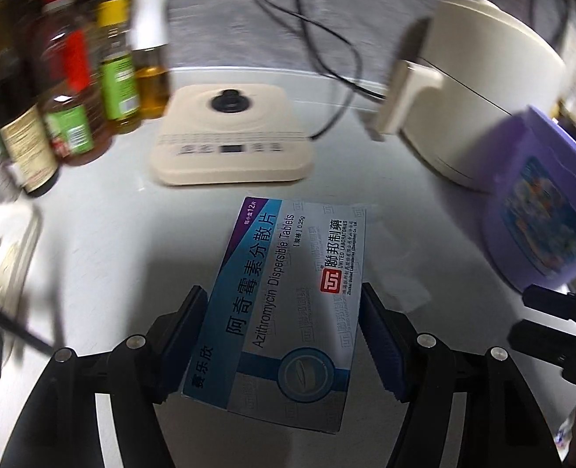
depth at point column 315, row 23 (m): 0.302
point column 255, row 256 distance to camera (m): 0.123
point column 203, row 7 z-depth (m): 0.277
